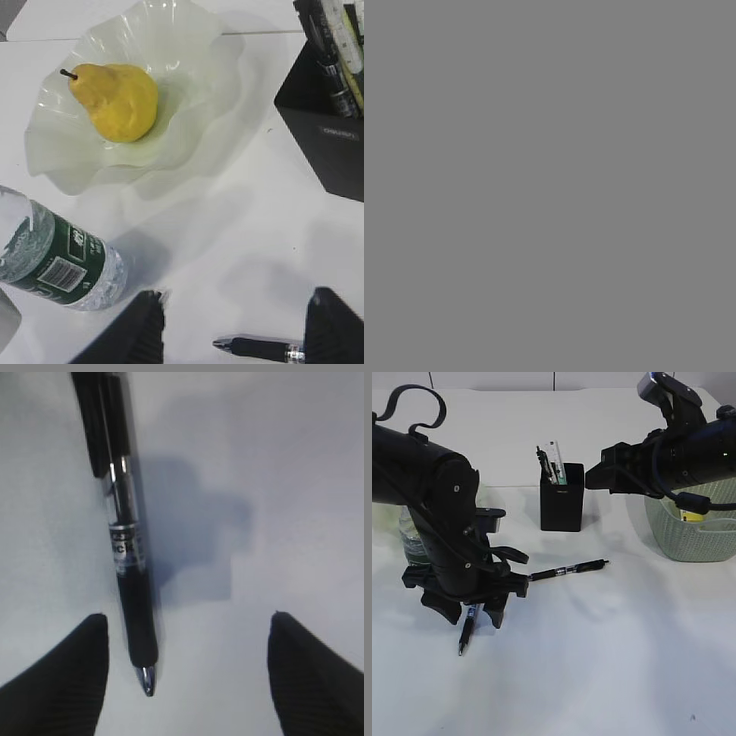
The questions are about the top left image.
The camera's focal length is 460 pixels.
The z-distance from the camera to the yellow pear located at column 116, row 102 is 411 mm.
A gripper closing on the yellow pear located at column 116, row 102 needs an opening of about 70 mm.
